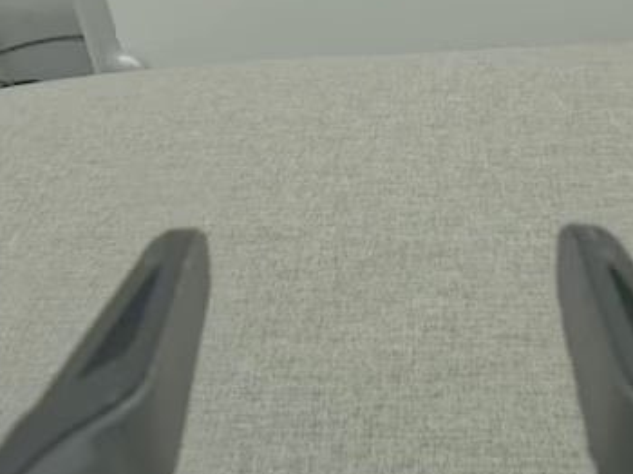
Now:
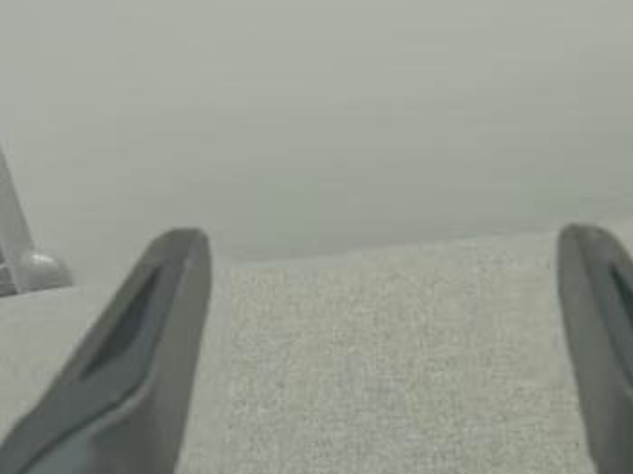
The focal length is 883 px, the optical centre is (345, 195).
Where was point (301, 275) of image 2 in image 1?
[389, 65]
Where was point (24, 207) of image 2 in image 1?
out of view
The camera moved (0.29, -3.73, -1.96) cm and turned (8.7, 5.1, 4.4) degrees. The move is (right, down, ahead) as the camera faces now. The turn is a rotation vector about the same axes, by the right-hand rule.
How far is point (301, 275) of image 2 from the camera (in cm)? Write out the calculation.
Same point in image 1: (389, 65)
Lens distortion: small
With the camera's turn undone = (389, 65) rotated by (-8.7, -5.1, -4.4) degrees = (305, 200)
Shift in y = 200 - 275 = -75 px
Pixels from centre = 200 - 195 = 5 px
Depth = (focal length * move down - pixels from centre * move ahead) / shift = (883 * (-3.73) - 5 * (-1.96)) / (-75) = (-3293.59 - (-9.8)) / (-75) = -3283.79 / (-75) = 43.8 cm
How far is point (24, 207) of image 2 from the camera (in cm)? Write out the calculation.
Same point in image 1: out of view, so can't triangulate
Depth ~ 71.6 cm
